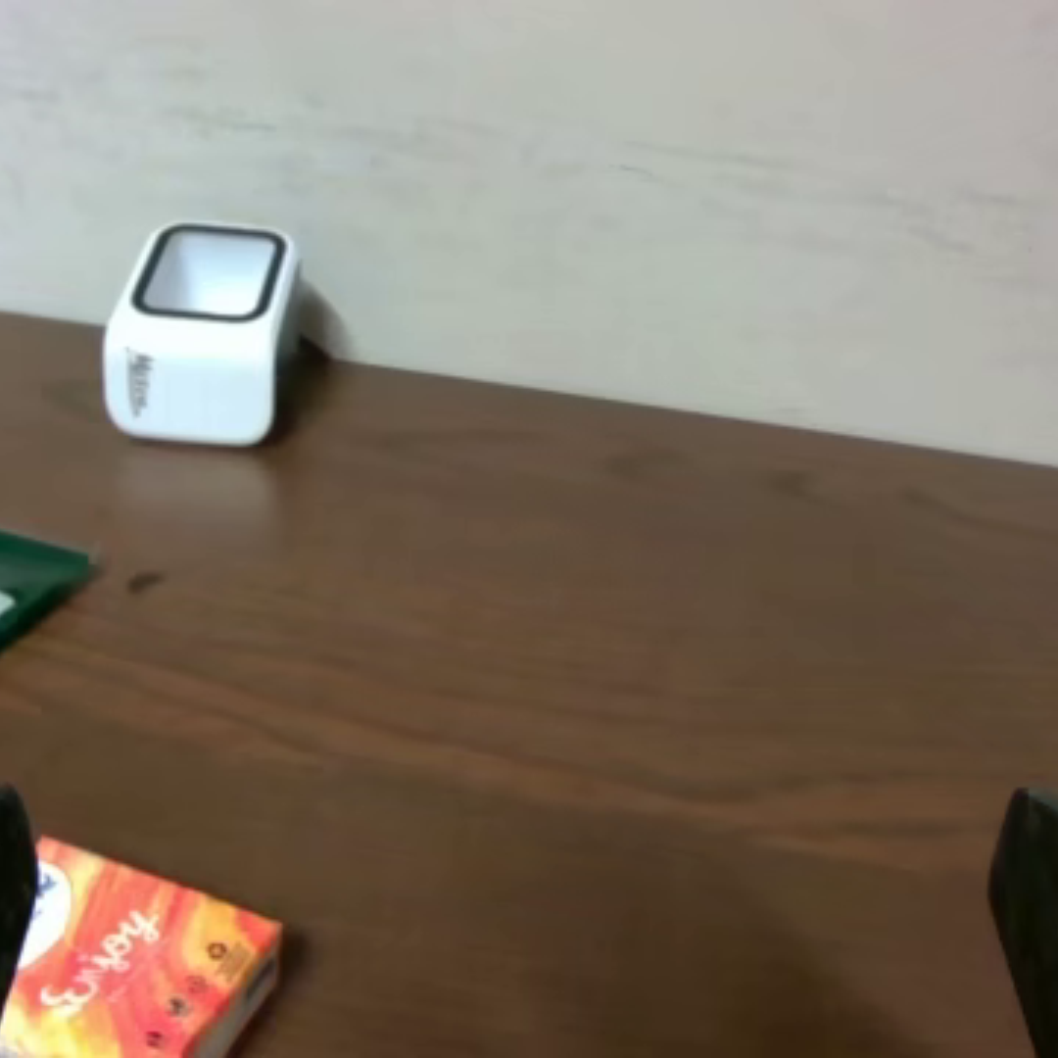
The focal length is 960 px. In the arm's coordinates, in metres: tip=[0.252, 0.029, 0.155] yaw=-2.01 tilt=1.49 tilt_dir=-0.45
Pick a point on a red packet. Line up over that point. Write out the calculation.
Red packet: at (148, 959)
Spot straight below the gripper: below the image
Offset right in the image: about -0.075 m
Offset up in the image: about 0.077 m
Image right, in the arm's axes = (cos(yaw), sin(yaw)) = (cos(-2.01), sin(-2.01)) = (-0.425, -0.905)
Image up, in the arm's axes = (-sin(yaw), cos(yaw)) = (0.905, -0.425)
Move = offset right * image right + offset up * image up = -0.075 * (-0.425, -0.905) + 0.077 * (0.905, -0.425) = (0.102, 0.035) m
Target = tip + move = (0.252, 0.029) + (0.102, 0.035) = (0.354, 0.064) m
Length of the move = sqrt(0.102^2 + 0.035^2) = 0.108 m
Lined up before the move (within 0.02 m)? 0.108 >= 0.02, so no
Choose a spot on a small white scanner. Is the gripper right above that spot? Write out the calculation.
Small white scanner: at (201, 327)
Spot straight below the gripper: below the image
Offset right in the image: about -0.149 m
Offset up in the image: about 0.403 m
Image right, in the arm's axes = (cos(yaw), sin(yaw)) = (cos(-2.01), sin(-2.01)) = (-0.425, -0.905)
Image up, in the arm's axes = (-sin(yaw), cos(yaw)) = (0.905, -0.425)
Move = offset right * image right + offset up * image up = -0.149 * (-0.425, -0.905) + 0.403 * (0.905, -0.425) = (0.428, -0.036) m
Target = tip + move = (0.252, 0.029) + (0.428, -0.036) = (0.680, -0.007) m
Length of the move = sqrt(0.428^2 + (-0.036)^2) = 0.430 m
Lined up (within 0.02 m)? 0.430 >= 0.02, so no
